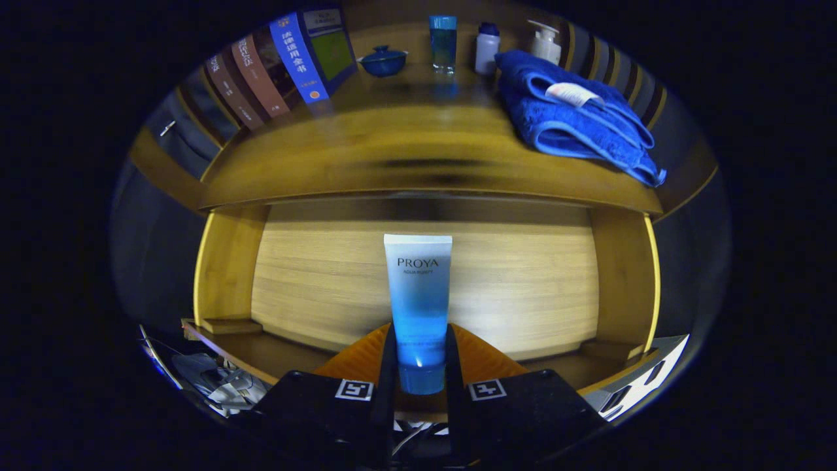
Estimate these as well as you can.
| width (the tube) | 3.3 cm. |
